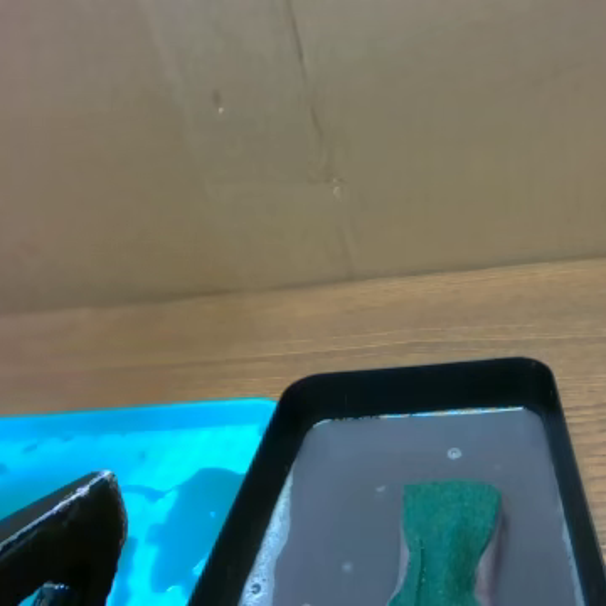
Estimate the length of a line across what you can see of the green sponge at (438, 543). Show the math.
Real size ~ 4.4 cm
Opposite edges: (403, 539), (491, 551)
Size in the image = sqrt((491 - 403)**2 + (551 - 539)**2) = 89 px
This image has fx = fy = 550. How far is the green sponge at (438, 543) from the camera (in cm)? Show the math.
Depth = focal length * real size / size in the image = 550 * 4.4 / 89 = 27.2 cm
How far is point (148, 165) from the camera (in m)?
0.61
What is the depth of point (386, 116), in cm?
55.0
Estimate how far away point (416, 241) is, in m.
0.61
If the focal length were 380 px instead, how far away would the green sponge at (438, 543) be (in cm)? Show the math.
Depth = focal length * real size / size in the image = 380 * 4.4 / 89 = 18.8 cm
